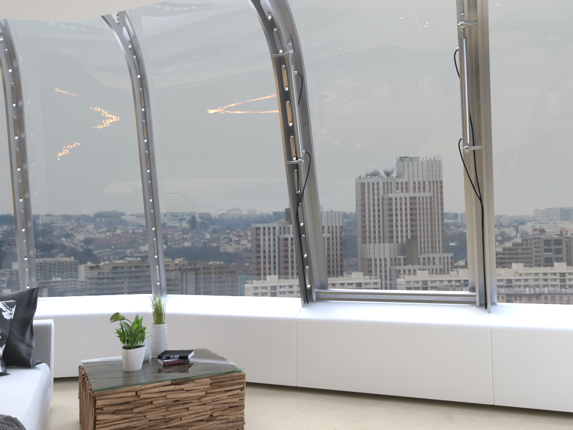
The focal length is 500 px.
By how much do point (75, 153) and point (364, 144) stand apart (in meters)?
2.80

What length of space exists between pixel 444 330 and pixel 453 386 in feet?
1.39

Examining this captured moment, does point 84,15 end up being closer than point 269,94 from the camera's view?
Yes

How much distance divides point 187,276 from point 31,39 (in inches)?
104

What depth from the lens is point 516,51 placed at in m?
3.68

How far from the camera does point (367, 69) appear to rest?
13.4 feet

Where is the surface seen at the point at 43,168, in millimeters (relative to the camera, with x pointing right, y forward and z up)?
(-2362, 4833, 450)

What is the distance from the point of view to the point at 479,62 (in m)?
3.49

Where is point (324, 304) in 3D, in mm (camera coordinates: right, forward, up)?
(336, 4416, -799)

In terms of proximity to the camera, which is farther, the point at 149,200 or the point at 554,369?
the point at 149,200

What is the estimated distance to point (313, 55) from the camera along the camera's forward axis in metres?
4.17

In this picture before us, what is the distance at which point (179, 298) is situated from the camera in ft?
16.4

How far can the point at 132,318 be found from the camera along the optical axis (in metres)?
4.77

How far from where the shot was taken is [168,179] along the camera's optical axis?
4982 millimetres

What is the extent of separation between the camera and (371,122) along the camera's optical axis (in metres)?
4.16

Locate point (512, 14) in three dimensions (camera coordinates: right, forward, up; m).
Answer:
(1.63, 3.59, 1.45)

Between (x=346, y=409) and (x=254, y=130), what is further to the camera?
(x=254, y=130)

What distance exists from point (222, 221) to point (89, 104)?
1704 mm

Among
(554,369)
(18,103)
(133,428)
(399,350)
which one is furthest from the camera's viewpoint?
(18,103)

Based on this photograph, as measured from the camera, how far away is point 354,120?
13.8ft

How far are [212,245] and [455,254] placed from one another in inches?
90.8

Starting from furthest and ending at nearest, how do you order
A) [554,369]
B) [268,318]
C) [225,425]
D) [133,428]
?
1. [268,318]
2. [554,369]
3. [225,425]
4. [133,428]

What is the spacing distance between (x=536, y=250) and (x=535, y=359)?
872 millimetres
